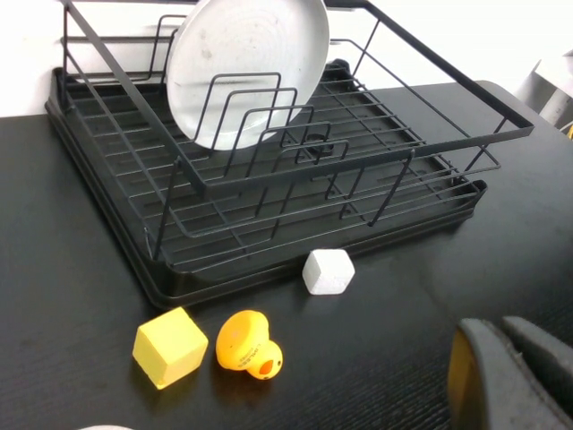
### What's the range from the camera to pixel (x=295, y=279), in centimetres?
50.9 cm

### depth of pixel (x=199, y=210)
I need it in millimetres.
531 mm

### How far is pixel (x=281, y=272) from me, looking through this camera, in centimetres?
50.4 cm

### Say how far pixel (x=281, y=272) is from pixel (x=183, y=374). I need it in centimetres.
14.5 cm

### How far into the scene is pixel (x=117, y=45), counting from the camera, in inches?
23.9 in

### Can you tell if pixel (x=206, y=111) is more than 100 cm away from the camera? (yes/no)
no

